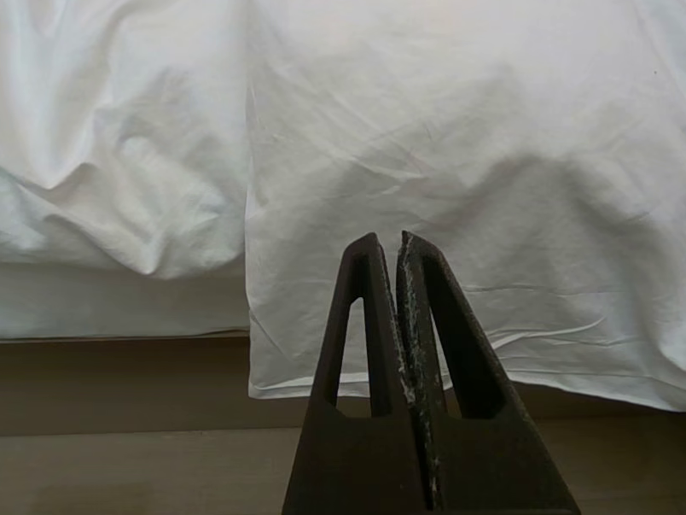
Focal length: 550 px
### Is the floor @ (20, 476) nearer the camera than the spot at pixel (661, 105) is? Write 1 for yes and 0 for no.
0

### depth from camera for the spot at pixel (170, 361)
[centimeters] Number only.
69.4

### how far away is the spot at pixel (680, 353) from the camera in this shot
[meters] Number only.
0.348

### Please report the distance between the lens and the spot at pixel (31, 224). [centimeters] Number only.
34.3

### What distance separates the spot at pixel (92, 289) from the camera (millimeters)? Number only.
498

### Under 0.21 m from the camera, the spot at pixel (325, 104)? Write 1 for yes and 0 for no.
0

